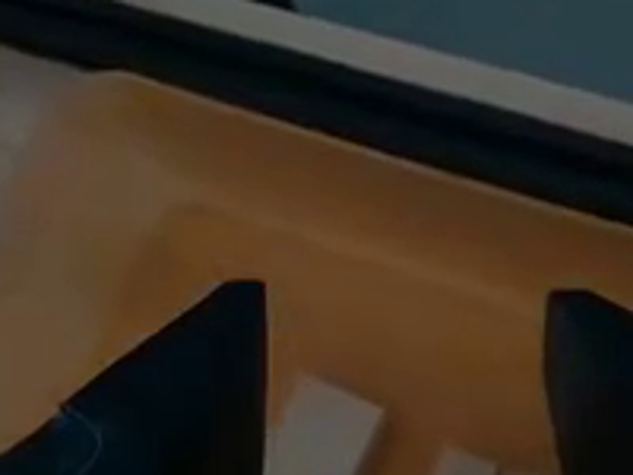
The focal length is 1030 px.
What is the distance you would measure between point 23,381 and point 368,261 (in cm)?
10.6

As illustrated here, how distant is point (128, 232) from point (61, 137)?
2.22 inches

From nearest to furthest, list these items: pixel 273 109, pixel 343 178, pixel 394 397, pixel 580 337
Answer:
pixel 580 337 < pixel 343 178 < pixel 394 397 < pixel 273 109

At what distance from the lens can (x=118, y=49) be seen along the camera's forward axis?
338 millimetres

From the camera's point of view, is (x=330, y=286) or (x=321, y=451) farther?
(x=330, y=286)

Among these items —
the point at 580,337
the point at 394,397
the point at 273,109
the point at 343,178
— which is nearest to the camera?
the point at 580,337

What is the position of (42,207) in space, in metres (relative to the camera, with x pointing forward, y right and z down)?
(0.278, -0.074, -0.008)

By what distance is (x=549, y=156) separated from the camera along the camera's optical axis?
0.983 feet

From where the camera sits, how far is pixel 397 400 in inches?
11.64

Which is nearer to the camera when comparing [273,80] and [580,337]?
[580,337]

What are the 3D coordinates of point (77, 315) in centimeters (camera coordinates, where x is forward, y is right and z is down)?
(31.7, -7.3, 2.3)

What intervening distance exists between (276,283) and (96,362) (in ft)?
0.199

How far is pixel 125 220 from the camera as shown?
1.051ft

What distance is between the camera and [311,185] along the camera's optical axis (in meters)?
0.290

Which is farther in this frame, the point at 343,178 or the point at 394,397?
the point at 394,397

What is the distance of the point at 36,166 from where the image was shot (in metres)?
0.273

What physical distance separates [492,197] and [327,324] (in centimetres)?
8.0

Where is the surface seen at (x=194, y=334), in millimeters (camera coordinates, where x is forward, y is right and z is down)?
(93, -11, 8)

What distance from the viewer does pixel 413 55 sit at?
1.054ft

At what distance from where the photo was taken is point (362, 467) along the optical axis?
281 mm

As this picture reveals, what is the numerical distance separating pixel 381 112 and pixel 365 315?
0.062m

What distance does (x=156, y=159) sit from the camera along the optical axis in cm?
30.8
